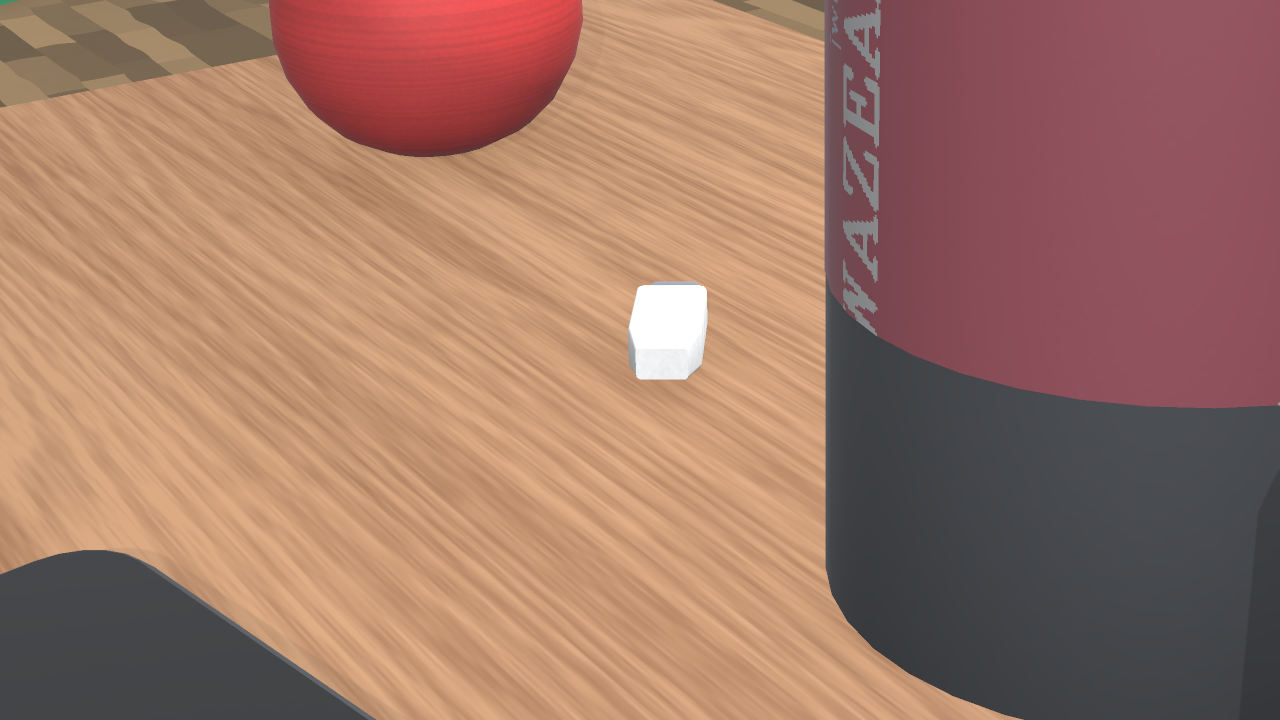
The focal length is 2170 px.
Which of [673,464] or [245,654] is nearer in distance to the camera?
[245,654]

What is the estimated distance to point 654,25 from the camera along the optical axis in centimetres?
50.2

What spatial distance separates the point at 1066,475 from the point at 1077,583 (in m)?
0.01

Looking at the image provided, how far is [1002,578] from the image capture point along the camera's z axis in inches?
9.21

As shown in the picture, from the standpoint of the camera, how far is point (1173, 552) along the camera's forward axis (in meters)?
0.23

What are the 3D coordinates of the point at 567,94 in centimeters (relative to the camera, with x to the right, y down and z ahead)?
(-1.5, -5.6, 45.5)

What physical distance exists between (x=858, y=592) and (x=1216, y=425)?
2.07 inches

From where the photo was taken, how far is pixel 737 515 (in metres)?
0.28

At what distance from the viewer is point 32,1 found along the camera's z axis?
126.51 inches

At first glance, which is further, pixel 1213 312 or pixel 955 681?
pixel 955 681

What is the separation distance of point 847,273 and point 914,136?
24mm

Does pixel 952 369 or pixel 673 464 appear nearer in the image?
pixel 952 369

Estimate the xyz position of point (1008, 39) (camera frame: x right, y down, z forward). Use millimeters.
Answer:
(36, -31, 210)

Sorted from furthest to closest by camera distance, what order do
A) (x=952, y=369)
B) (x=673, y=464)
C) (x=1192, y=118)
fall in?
(x=673, y=464) > (x=952, y=369) > (x=1192, y=118)

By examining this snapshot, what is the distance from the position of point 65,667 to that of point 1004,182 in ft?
0.38

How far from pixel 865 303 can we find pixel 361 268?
0.15 meters

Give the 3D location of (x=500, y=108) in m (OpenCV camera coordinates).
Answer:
(-0.026, -0.047, 0.403)

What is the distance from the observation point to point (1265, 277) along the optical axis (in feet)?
0.70

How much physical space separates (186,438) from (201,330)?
1.56 inches

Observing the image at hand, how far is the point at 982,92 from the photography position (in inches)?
8.43

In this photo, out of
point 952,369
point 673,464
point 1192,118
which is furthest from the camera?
point 673,464

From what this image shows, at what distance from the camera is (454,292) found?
14.10 inches

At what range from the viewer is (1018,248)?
21.8cm
